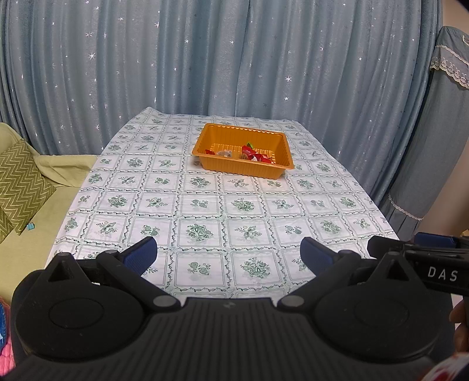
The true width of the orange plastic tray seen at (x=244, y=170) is 274 millimeters.
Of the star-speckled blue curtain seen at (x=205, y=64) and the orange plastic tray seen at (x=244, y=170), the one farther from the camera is the star-speckled blue curtain.
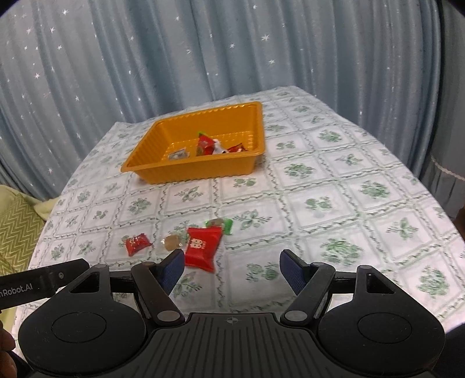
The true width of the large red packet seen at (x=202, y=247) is 38 millimeters.
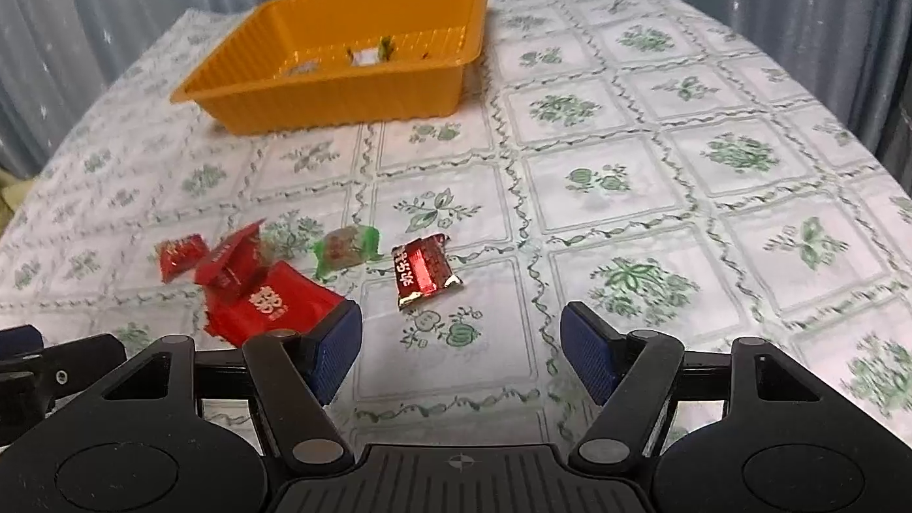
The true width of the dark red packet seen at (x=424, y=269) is 28 millimeters.
